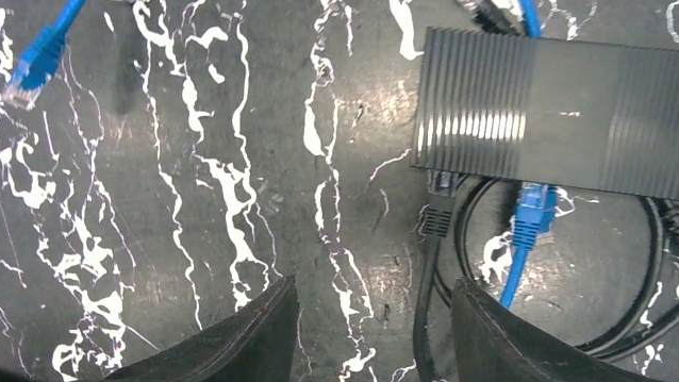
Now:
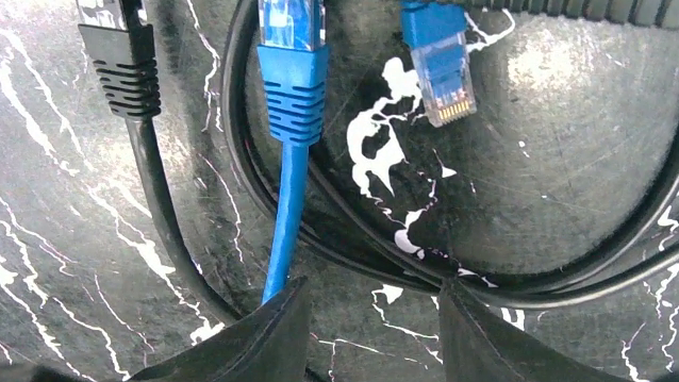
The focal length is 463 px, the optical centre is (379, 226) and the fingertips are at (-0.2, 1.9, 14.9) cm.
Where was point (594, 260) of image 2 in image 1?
[607, 339]
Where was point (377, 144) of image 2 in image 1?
[499, 254]
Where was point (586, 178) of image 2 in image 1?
[603, 289]
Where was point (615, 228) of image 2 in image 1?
[618, 321]
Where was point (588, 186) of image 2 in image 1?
[604, 294]
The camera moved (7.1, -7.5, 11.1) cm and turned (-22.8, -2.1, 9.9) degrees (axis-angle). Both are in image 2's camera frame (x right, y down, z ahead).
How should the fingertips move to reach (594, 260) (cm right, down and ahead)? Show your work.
Same point in image 1: (607, 339)
Lens distortion: small
With the camera's turn undone = (607, 339) rotated by (22.8, 2.1, -9.9) degrees = (629, 110)
Disparity in y = 110 - 260 = -150 px
Pixels from centre = 110 - 226 = -116 px
Depth = (focal length * move down - pixels from centre * move ahead) / disparity = (463 * (-7.5) - (-116) * 11.1) / (-150) = (-3472.5 - (-1287.6)) / (-150) = -2184.9 / (-150) = 14.6 cm
Right of the camera = (x - centre x) * depth / focal length = (594 - 379) * 14.6 / 463 = 6.8 cm
Down from the camera = (y - centre y) * depth / focal length = (260 - 226) * 14.6 / 463 = 1.1 cm
Offset = (right, down, depth) - fingertips = (6.8, 1.1, 14.6) - (-0.2, 1.9, 14.9) = (7.0, -0.8, -0.3) cm
Would closing now pinch that exact spot? no
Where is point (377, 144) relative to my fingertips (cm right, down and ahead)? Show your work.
Same point in image 1: (499, 254)
Lens distortion: small
With the camera's turn undone = (499, 254) rotated by (22.8, 2.1, -9.9) degrees = (513, 38)
Disparity in x = 513 - 377 = 136 px
Pixels from centre = 513 - 379 = 134 px
Depth = (focal length * move right - pixels from centre * move ahead) / disparity = (463 * 7.1 - 134 * 11.1) / 136 = (3287.3 - 1487.4) / 136 = 1799.9 / 136 = 13.2 cm
Right of the camera = (x - centre x) * depth / focal length = (377 - 379) * 13.2 / 463 = -0.1 cm
Down from the camera = (y - centre y) * depth / focal length = (144 - 226) * 13.2 / 463 = -2.3 cm
Offset = (right, down, depth) - fingertips = (-0.1, -2.3, 13.2) - (-0.2, 1.9, 14.9) = (0.1, -4.2, -1.7) cm
Would closing now pinch that exact spot? no
